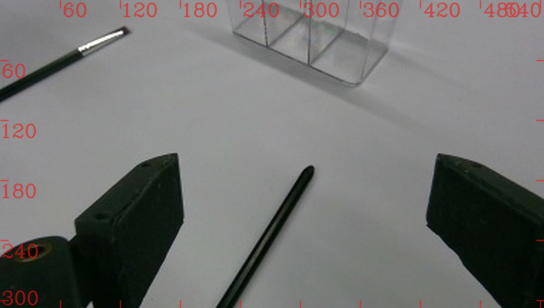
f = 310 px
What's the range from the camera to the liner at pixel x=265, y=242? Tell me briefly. It's about 0.170 meters away.
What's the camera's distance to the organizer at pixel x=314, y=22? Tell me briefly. Roughly 0.208 meters.
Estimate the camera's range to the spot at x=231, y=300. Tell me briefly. 0.155 meters, roughly.
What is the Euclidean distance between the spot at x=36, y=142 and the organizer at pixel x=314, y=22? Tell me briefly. Around 0.212 meters, point to point.
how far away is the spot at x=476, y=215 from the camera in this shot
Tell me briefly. I'd estimate 0.080 meters.
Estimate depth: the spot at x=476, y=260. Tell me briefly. About 0.081 meters from the camera.
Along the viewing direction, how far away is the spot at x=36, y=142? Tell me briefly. Roughly 0.222 meters from the viewpoint.
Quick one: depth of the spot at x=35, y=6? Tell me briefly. The depth is 0.320 meters.
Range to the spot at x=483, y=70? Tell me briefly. Its depth is about 0.232 meters.
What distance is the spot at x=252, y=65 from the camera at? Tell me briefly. 0.251 meters or so.
